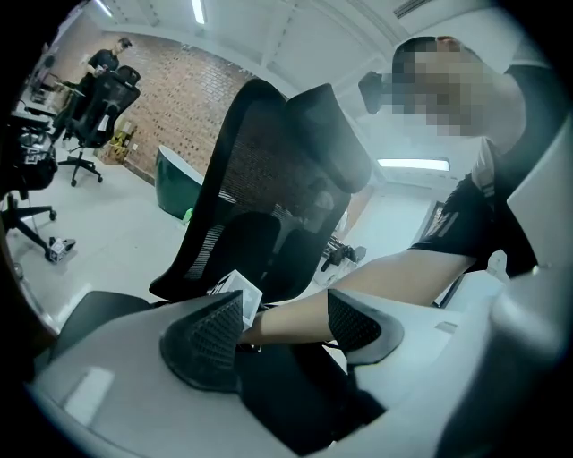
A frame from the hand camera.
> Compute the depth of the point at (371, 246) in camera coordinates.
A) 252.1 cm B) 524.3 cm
A
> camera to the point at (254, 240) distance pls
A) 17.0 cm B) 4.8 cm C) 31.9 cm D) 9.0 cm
C
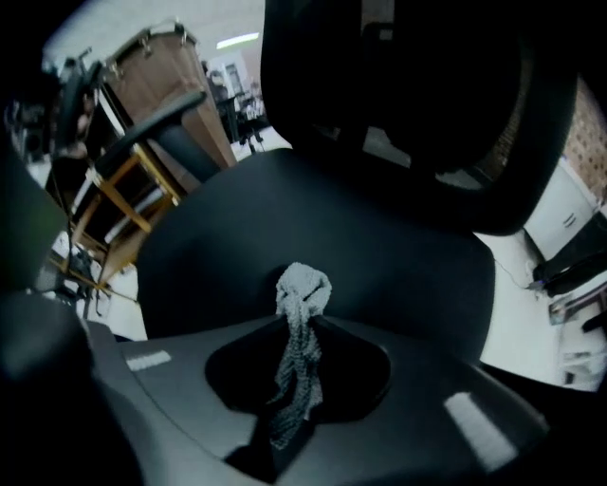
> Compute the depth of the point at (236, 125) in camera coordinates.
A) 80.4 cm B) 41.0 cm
A
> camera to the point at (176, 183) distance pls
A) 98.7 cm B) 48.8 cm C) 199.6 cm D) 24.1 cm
B
